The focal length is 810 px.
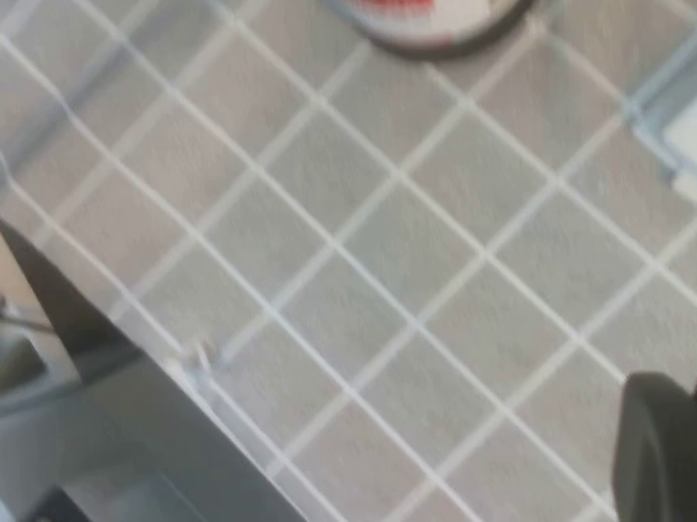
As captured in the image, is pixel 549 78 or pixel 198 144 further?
pixel 198 144

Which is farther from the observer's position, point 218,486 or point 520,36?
point 218,486

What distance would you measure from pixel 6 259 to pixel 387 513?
20.6 cm

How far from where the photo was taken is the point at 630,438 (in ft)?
0.366

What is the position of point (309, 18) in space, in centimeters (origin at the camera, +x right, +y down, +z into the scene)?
(-1.6, -10.0, 33.8)

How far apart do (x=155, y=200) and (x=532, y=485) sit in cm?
19.5

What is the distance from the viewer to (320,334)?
330 millimetres

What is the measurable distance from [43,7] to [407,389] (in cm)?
23.6

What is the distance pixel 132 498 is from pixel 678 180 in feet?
0.838

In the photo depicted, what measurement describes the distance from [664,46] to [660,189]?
0.174 ft

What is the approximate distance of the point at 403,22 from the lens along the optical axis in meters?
0.276

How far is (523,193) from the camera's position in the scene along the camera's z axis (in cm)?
31.0

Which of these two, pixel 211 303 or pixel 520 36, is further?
pixel 211 303

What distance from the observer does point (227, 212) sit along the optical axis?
34.4cm

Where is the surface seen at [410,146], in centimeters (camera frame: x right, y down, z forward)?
(2.5, -4.6, 32.3)

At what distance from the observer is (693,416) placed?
9.3 centimetres

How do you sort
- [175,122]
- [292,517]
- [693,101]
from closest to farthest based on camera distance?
[693,101]
[292,517]
[175,122]

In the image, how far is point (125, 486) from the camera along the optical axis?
353 mm

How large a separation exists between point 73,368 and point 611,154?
0.800 feet

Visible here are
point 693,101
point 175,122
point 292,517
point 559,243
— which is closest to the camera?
point 693,101

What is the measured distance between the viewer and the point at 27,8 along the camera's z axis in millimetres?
375

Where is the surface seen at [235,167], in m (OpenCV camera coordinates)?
(-0.048, -0.040, 0.344)

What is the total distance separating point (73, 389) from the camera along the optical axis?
36.3 centimetres
